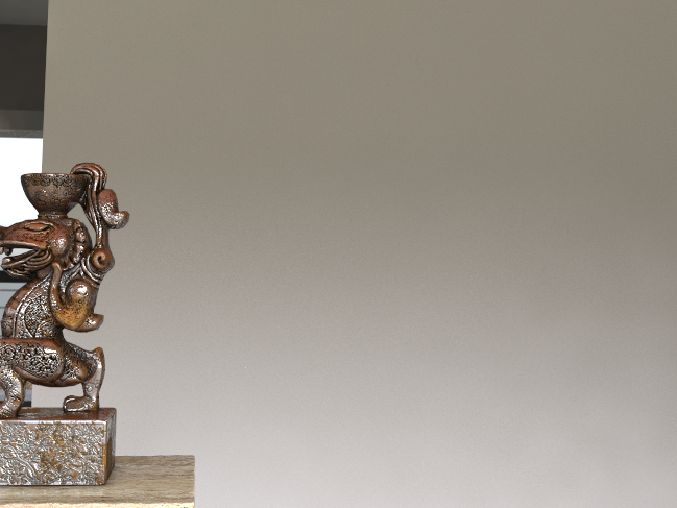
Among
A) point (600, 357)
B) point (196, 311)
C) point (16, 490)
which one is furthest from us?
point (600, 357)

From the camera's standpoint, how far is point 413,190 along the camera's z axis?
286 centimetres

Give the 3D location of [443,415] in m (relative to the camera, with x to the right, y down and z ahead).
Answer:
(0.31, 0.48, 2.84)

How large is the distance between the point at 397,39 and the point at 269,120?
482 millimetres

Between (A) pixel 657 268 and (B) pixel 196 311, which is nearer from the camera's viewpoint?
(B) pixel 196 311

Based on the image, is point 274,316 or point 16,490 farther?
point 274,316

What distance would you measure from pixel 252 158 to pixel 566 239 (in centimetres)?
101

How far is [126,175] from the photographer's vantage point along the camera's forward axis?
273 centimetres

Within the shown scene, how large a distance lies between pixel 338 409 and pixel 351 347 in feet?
0.61

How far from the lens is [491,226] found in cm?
289

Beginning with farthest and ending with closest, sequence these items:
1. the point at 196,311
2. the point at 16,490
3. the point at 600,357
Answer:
the point at 600,357 → the point at 196,311 → the point at 16,490

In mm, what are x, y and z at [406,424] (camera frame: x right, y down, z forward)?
(200, 505, 2821)

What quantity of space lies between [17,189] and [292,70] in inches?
35.5

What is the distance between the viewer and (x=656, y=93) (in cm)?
299

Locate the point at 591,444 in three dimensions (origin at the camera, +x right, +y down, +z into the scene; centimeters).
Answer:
(77, 58, 291)

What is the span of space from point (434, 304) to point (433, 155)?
17.9 inches

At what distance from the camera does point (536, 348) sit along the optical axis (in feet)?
9.49

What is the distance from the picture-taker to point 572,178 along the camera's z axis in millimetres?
2934

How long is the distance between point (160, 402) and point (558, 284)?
4.14ft

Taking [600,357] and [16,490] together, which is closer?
[16,490]

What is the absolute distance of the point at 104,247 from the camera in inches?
43.7

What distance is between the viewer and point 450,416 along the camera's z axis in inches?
112

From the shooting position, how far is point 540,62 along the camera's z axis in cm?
294
